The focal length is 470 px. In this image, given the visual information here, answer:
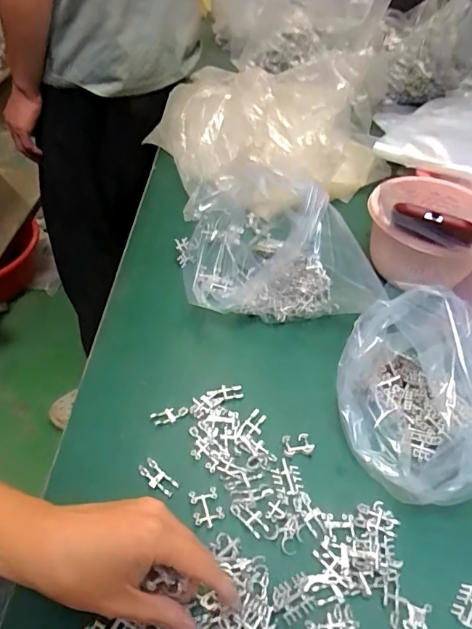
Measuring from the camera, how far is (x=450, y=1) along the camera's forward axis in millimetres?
828

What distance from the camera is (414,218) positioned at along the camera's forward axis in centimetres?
47.2

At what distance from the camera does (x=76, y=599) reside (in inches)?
10.07

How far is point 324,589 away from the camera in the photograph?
0.33 metres

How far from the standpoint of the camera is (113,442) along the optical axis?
1.290 feet

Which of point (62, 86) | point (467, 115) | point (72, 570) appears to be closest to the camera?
point (72, 570)

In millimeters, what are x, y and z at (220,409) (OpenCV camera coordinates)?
(-15, 87, 424)

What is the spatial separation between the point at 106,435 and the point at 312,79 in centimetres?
69.7

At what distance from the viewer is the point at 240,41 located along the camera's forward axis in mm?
1092

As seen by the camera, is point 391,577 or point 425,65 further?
point 425,65

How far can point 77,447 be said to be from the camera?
38.6cm

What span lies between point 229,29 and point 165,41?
35.2 cm

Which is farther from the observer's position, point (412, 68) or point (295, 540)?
point (412, 68)

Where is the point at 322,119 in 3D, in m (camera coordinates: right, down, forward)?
(0.131, -0.299, 0.739)

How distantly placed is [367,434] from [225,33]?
1.04 m

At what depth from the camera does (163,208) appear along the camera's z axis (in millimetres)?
650

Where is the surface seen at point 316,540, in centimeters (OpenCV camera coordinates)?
(6.0, 17.2, 35.5)

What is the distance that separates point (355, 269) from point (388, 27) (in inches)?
28.05

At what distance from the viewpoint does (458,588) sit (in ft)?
1.11

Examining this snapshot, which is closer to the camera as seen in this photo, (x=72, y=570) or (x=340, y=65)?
(x=72, y=570)

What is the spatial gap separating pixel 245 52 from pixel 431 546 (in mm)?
1043

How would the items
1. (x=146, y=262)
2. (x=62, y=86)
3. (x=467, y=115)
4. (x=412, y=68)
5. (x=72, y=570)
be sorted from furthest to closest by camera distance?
(x=412, y=68) → (x=62, y=86) → (x=467, y=115) → (x=146, y=262) → (x=72, y=570)

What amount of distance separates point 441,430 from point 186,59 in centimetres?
76.8
